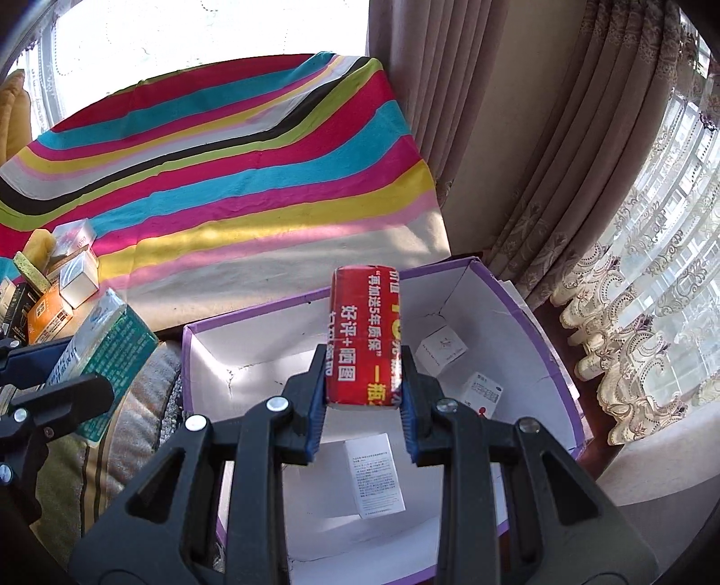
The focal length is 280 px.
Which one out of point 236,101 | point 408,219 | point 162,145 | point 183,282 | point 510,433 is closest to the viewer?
point 510,433

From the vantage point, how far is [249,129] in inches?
17.57

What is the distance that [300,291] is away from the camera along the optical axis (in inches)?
9.32

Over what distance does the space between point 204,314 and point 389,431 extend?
8.54 inches

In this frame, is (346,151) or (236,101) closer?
(346,151)

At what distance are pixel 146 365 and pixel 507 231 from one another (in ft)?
3.405

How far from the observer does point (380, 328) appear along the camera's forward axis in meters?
0.100

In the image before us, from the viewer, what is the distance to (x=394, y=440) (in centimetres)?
25.7

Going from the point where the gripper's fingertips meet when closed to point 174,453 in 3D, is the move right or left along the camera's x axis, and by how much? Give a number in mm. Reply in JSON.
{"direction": "left", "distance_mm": 51}

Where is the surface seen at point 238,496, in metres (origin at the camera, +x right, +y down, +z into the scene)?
(-0.027, 0.047, 0.042)

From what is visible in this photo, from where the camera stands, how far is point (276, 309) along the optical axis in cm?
22.5

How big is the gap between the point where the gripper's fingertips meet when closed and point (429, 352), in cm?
18.2

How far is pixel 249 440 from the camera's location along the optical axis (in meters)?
0.060

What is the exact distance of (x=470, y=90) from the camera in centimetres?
47.2

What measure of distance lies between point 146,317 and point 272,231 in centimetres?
15.7

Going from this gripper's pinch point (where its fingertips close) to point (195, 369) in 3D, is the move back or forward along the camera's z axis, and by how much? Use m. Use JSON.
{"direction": "forward", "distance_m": 0.056}

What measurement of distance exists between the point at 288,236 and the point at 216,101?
0.494m

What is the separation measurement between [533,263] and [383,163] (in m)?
0.701

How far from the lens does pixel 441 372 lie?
28.7cm

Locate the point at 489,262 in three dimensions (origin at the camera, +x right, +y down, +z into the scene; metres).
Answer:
(0.491, -0.070, 1.007)

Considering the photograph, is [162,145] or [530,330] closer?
[530,330]

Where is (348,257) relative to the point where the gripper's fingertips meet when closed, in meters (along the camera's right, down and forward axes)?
(-0.017, -0.058, 0.139)

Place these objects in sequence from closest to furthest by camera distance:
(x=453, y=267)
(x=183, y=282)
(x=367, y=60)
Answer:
(x=183, y=282)
(x=453, y=267)
(x=367, y=60)

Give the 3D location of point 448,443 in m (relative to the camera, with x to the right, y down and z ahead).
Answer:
(0.024, 0.046, 0.066)

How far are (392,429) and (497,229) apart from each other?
0.930 metres

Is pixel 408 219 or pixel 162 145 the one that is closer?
pixel 408 219

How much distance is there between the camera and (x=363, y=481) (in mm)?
201
